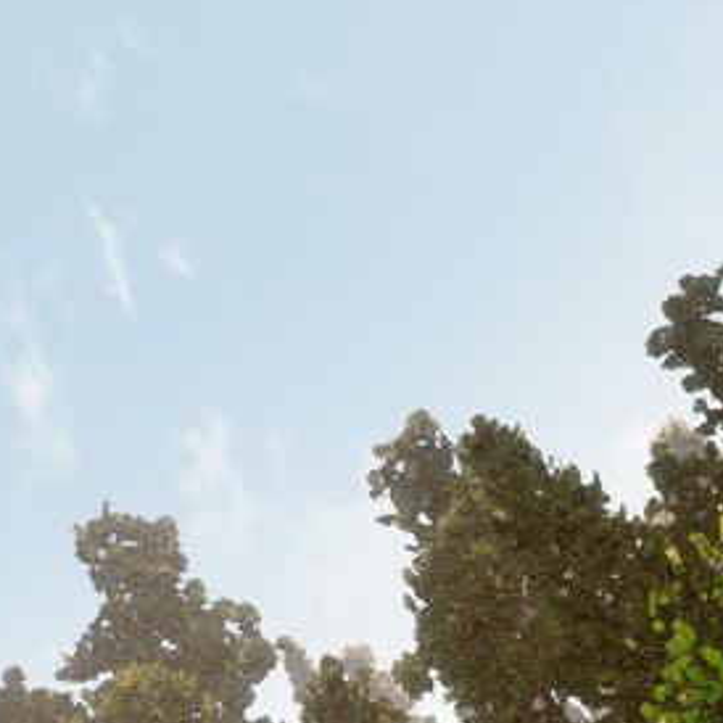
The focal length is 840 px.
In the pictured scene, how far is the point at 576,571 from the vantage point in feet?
148

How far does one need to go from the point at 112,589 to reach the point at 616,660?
154 ft

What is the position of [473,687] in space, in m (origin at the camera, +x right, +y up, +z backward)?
(5.98, -17.52, -42.43)

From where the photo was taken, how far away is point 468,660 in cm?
4604

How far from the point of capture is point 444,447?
204 feet

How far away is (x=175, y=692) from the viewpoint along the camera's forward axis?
186ft

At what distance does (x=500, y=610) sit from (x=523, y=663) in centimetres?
395

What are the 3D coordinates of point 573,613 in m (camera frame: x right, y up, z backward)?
(10.41, -12.58, -39.86)

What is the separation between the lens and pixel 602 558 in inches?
1613

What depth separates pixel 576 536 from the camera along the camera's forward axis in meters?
44.0

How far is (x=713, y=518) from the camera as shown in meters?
41.5

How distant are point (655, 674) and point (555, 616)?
6.67 meters

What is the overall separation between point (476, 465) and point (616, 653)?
15079 millimetres

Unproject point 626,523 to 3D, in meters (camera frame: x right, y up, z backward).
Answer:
(13.80, -8.79, -43.35)

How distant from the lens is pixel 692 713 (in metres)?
14.3

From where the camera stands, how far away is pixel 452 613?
4861 centimetres
